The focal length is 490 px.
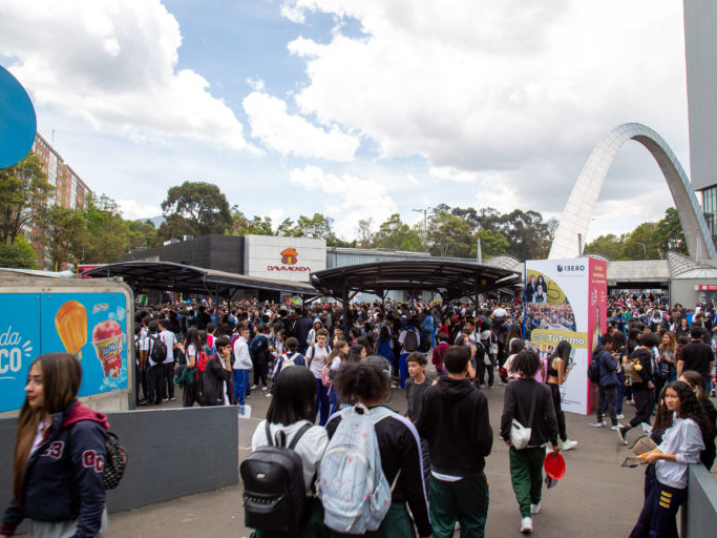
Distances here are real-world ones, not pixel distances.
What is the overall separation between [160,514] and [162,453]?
56cm

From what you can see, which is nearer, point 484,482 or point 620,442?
point 484,482

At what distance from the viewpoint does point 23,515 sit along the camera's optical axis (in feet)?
7.71

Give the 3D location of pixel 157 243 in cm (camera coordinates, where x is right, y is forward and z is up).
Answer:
(-3135, 7734, 403)

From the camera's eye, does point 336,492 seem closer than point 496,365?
Yes

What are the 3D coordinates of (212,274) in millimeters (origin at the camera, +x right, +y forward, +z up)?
(-4156, 14051, -165)

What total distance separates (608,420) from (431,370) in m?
6.30

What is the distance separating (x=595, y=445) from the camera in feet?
23.6

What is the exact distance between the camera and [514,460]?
14.5 ft

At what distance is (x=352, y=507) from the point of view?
2.21 meters

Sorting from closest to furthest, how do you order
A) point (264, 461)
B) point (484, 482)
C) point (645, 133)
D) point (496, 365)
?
point (264, 461), point (484, 482), point (496, 365), point (645, 133)

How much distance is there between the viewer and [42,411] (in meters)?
2.34

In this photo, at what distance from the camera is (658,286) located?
43.8 metres

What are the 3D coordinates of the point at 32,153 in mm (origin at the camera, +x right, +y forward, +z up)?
(-27397, 41800, 9660)

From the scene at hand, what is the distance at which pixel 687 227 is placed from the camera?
1991 inches

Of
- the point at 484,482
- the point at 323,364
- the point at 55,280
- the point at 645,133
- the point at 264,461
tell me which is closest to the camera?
the point at 264,461

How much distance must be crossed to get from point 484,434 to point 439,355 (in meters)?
4.49

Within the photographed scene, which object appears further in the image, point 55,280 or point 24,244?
point 24,244

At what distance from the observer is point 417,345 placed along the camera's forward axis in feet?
33.3

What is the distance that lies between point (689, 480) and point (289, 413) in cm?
309

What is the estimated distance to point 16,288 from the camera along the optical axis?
5.84 metres

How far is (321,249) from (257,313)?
21.8m

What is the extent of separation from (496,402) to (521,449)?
19.1ft
